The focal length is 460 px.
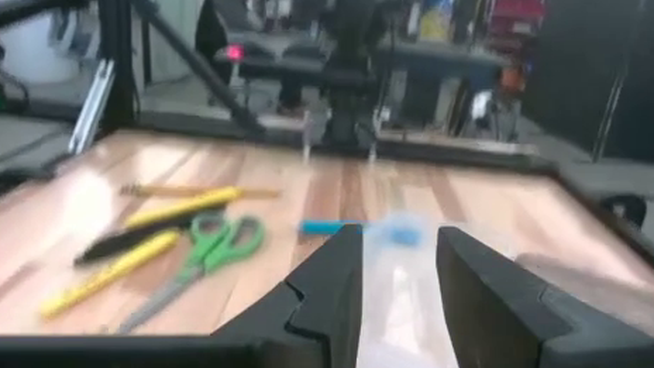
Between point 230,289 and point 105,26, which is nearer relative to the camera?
point 230,289

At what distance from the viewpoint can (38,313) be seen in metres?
0.35

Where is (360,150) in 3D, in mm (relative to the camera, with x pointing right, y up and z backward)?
(56, 56, -755)

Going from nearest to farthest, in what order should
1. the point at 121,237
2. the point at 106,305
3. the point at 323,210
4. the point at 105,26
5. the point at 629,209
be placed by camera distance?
the point at 106,305, the point at 121,237, the point at 323,210, the point at 629,209, the point at 105,26

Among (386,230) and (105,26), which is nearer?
(386,230)

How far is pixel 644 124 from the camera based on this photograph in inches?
143.84

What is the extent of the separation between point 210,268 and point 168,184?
0.21 m

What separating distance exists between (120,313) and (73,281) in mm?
63

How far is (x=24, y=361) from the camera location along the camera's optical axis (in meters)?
0.04

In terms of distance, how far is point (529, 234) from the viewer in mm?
555

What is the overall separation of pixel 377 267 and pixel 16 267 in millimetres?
312

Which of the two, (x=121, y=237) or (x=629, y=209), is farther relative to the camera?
(x=629, y=209)

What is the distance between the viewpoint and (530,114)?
467.6 cm

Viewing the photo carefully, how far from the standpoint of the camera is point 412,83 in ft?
4.46

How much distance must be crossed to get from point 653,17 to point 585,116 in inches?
36.65

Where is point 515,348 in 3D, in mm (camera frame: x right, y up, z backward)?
(27, -24, -65)

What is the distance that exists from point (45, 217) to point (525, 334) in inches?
20.74

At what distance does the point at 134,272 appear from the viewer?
41.0 centimetres

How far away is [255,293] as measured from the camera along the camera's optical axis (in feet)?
1.31

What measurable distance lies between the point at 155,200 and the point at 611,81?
406.8 centimetres

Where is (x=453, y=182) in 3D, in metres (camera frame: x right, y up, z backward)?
(0.195, 0.002, -0.695)

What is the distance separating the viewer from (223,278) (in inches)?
16.36

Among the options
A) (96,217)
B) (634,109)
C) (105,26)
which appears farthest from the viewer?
(634,109)
